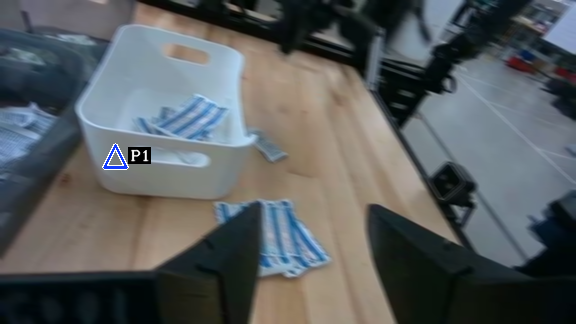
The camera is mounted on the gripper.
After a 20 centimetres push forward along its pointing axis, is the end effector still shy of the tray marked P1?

no

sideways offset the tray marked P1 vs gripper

14.8 centimetres left to line up with the tray marked P1.

